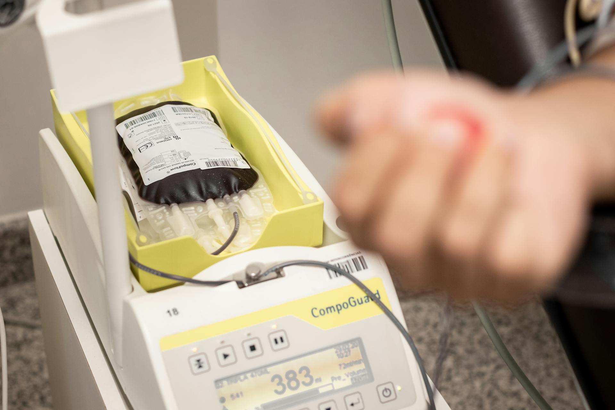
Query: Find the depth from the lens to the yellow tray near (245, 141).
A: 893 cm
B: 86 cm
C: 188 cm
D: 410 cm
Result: B
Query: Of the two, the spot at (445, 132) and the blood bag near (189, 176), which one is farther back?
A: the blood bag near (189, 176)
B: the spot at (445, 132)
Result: A
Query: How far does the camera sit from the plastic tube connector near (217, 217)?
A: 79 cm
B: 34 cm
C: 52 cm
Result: A
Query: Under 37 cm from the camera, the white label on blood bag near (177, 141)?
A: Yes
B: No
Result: B
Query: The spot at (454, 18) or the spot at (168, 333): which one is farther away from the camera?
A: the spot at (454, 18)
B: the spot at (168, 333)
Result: A
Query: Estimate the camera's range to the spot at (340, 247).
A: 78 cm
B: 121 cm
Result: A
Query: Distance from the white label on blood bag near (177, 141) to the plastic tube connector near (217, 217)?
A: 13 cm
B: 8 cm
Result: B
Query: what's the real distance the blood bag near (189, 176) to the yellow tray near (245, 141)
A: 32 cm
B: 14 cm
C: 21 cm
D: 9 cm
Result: D
